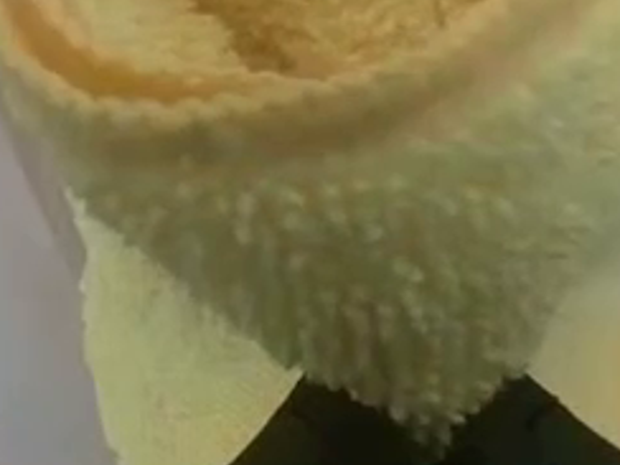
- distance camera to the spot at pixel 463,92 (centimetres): 7.9
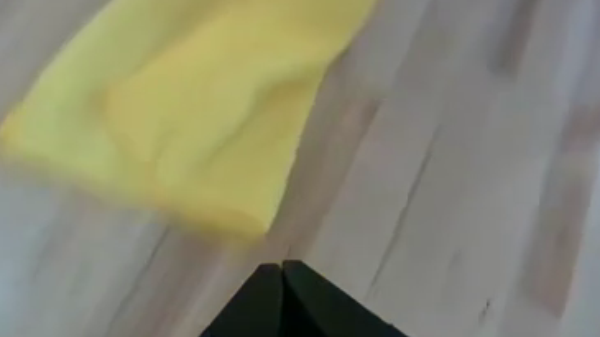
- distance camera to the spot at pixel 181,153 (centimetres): 30.3
